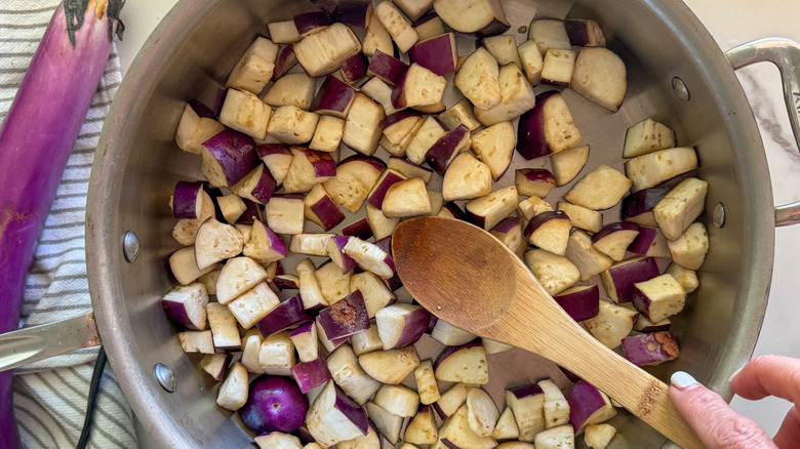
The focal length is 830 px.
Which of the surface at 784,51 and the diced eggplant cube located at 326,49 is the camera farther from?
the diced eggplant cube located at 326,49
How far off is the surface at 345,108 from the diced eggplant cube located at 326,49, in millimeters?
27 millimetres
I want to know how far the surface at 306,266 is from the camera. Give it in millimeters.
374 millimetres
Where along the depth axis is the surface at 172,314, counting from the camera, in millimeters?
366 millimetres
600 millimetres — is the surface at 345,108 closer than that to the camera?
yes
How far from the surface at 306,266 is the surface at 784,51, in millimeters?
214 millimetres
